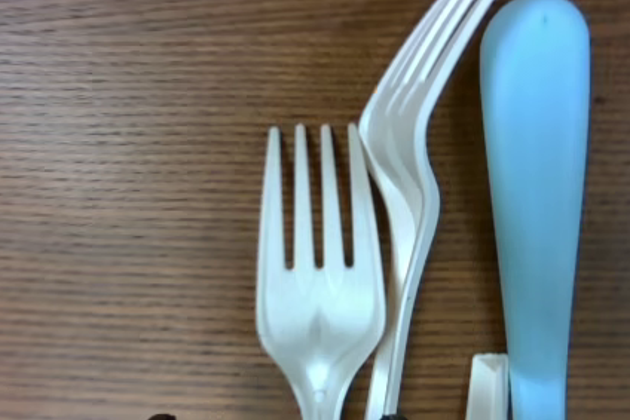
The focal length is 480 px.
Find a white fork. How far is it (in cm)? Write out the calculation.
Location: (320, 303)
Endpoints: (257, 328), (382, 328)
Apparent span = 382 - 257 = 125 px
Actual span ≈ 2.8 cm
Distance = focal length · actual span / apparent span = 480 · 2.8 / 125 = 10.8 cm
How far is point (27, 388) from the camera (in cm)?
12.7
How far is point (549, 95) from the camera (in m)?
0.10
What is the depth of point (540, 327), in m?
0.11
